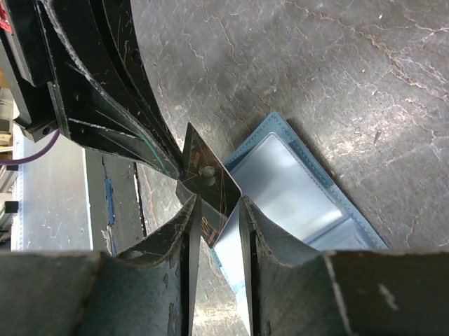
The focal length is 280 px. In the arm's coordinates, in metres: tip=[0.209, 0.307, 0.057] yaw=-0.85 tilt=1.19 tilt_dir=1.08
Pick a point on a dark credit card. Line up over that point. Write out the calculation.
Dark credit card: pixel (205, 176)
Where the gripper would land: (266, 203)
Offset right in the picture ≈ -0.023 m
Offset up in the picture ≈ 0.018 m
Picture right, in the arm's axes = (cos(yaw), sin(yaw)) = (cos(-0.85), sin(-0.85)) = (0.660, -0.751)
Picture up, in the arm's axes = (-sin(yaw), cos(yaw)) = (0.751, 0.660)
Move = offset right × picture right + offset up × picture up = -0.023 × (0.660, -0.751) + 0.018 × (0.751, 0.660) = (-0.002, 0.029) m
Goal = tip + move = (0.209, 0.307) + (-0.002, 0.029) = (0.207, 0.336) m
Distance to move = √((-0.002)² + 0.029²) = 0.029 m
Lined up to begin with (within 0.02 m)? 0.029 ≥ 0.02, so no
